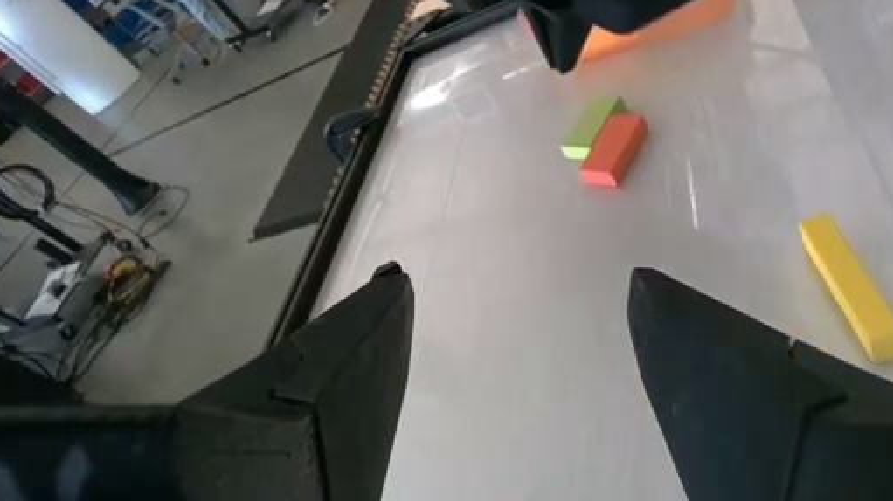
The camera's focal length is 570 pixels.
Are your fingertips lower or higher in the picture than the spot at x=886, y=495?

higher

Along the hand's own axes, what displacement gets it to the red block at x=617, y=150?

9.8 cm to the right, then 6.1 cm down, then 31.4 cm forward

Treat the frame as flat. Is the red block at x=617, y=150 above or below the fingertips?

above

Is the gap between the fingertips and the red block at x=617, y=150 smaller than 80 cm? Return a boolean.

true

